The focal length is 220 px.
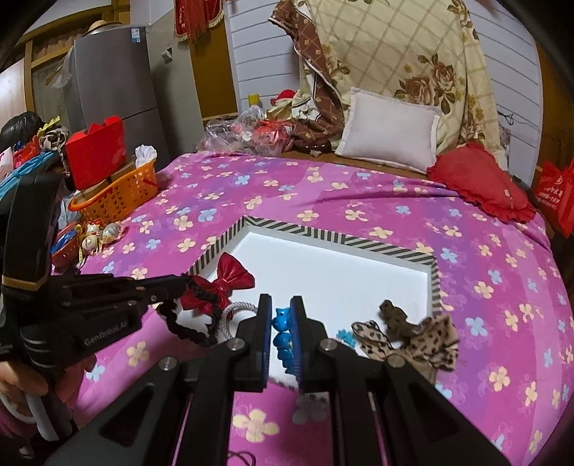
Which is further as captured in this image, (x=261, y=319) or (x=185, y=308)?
(x=185, y=308)

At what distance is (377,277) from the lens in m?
0.289

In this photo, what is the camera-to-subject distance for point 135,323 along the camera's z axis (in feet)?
0.362

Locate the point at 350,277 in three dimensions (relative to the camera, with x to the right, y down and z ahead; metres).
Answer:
(0.104, 0.046, 0.298)

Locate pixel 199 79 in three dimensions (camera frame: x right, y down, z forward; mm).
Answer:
(-520, -1113, 1093)

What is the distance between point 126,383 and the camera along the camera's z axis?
0.192 m

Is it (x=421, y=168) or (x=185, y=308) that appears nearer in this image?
(x=185, y=308)

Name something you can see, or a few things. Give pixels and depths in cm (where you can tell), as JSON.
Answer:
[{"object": "grey hair tie", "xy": [236, 315]}, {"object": "orange basket", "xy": [118, 193], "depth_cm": 50.9}, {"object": "red bow", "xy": [222, 286], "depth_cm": 28.8}, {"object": "blue bead bracelet", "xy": [282, 329]}]

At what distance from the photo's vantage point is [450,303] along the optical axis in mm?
234

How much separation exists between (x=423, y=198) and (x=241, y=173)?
1.745 ft

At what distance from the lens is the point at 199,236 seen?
0.421 metres

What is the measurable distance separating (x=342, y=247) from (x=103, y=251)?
545 millimetres

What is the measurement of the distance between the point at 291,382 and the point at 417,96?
1.078m

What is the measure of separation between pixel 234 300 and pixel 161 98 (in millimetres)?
1933

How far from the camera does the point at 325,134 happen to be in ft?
2.588

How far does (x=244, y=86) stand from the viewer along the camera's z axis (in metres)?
1.051

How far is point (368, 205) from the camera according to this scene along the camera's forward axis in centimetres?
44.4
